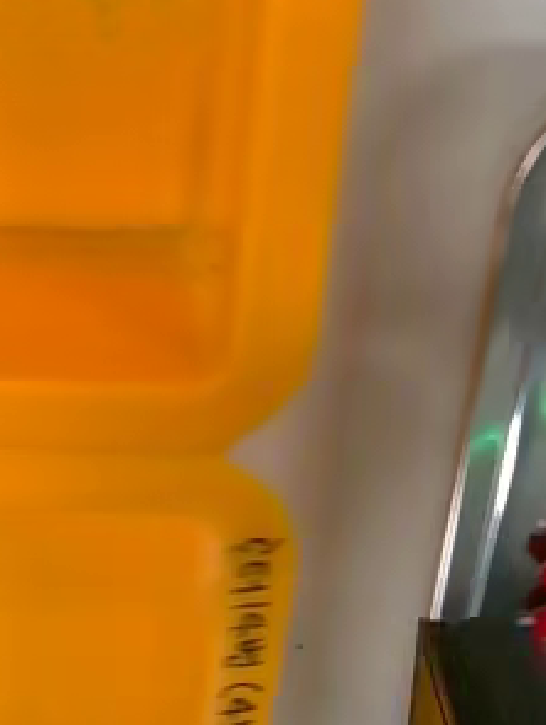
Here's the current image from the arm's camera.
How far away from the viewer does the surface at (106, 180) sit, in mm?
232 mm.
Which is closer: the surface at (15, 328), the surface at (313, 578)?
The surface at (15, 328).
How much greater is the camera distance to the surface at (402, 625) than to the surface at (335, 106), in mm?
159 mm.
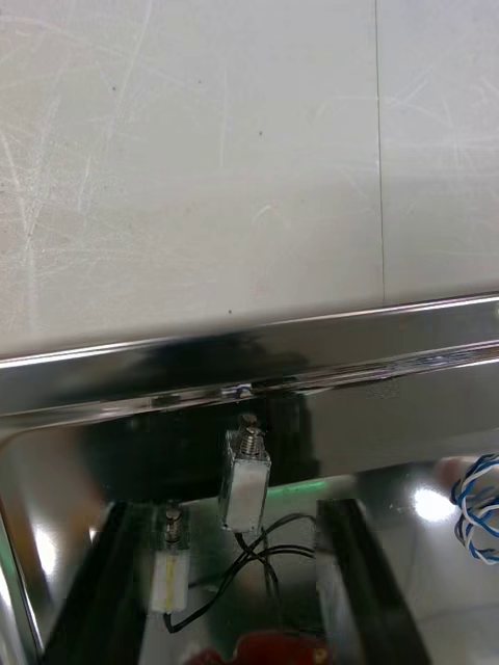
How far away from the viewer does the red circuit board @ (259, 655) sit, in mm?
138 mm.
